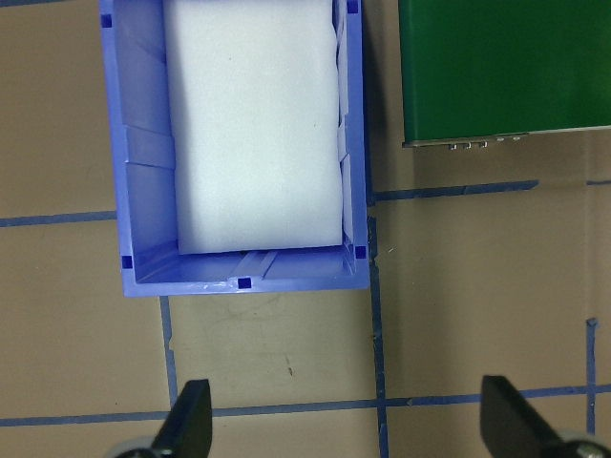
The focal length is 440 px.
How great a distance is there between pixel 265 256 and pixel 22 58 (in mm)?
348

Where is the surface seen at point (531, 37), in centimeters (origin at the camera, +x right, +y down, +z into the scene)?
(19.9, -17.2, 39.5)

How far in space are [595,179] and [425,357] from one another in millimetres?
266

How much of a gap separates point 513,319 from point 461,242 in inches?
4.12

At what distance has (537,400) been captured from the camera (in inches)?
19.74

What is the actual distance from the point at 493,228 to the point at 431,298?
101 mm

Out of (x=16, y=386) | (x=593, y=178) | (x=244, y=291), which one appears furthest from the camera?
(x=16, y=386)

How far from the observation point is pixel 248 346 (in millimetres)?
509

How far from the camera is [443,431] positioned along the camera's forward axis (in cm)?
51.0

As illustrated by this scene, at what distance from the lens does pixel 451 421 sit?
508 millimetres

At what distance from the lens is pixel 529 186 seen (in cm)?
47.5

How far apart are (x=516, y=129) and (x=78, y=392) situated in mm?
558

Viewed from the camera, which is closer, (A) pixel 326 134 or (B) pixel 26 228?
(A) pixel 326 134

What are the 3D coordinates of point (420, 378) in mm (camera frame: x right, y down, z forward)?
(127, 170, 504)

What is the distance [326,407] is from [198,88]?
380 mm

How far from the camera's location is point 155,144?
41.1 cm

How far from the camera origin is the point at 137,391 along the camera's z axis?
0.521m

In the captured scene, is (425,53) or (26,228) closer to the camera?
(425,53)

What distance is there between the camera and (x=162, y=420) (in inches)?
20.62

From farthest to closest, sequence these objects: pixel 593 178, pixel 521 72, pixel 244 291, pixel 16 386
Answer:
pixel 16 386 → pixel 593 178 → pixel 521 72 → pixel 244 291

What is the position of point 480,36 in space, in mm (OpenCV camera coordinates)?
(154, -173, 396)

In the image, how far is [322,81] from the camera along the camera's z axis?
0.441m

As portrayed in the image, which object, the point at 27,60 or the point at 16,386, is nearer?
the point at 27,60
